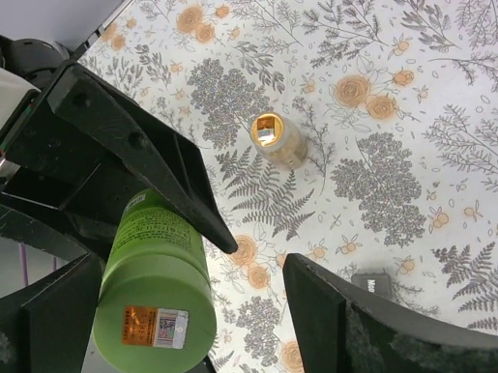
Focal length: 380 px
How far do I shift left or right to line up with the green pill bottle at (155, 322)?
14 mm to the left.
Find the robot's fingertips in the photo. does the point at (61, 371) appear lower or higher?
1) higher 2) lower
2)
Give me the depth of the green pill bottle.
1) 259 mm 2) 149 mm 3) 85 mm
2)
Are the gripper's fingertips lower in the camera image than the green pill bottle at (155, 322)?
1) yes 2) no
2)
